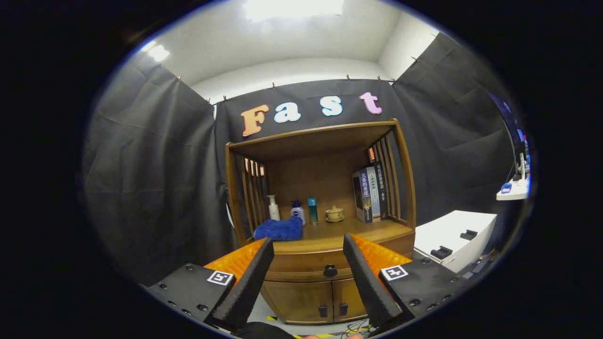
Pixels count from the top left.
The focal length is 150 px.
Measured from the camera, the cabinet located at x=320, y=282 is 37.3 cm away.
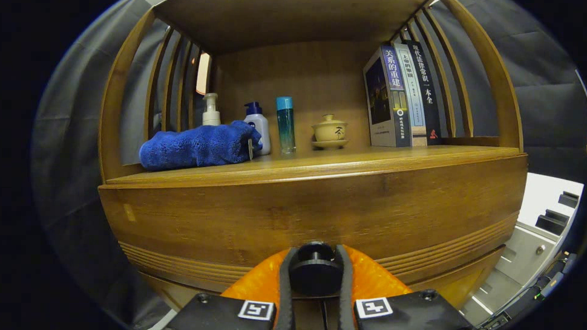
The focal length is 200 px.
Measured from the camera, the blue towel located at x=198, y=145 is 25.0 cm away.
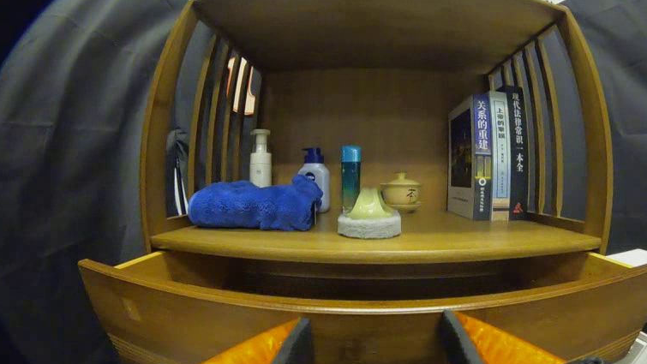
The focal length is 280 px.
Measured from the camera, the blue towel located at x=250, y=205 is 36.1 cm away.
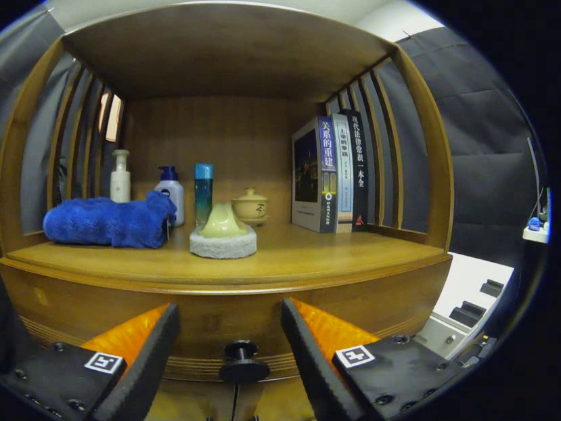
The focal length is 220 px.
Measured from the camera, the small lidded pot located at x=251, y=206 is 46.6 cm away.
